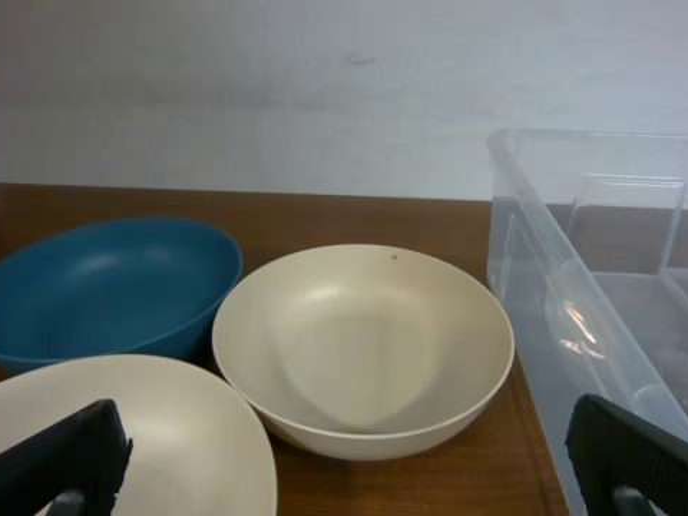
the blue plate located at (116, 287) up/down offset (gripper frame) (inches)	down 5.5
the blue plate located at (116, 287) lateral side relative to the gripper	left
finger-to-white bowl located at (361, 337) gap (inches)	10.9
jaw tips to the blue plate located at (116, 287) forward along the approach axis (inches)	11.8
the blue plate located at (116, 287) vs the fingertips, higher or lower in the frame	higher
